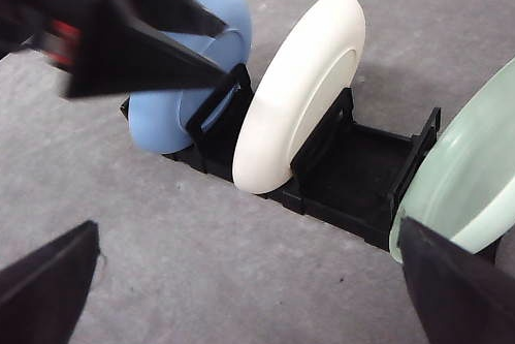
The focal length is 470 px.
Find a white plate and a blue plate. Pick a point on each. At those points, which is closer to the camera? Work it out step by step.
White plate: at (315, 62), depth ≈ 35.0 cm
Blue plate: at (159, 114), depth ≈ 44.1 cm
Depths: 35.0 < 44.1
Answer: white plate
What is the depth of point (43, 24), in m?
0.26
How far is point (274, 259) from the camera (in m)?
0.44
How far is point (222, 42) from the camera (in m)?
0.47
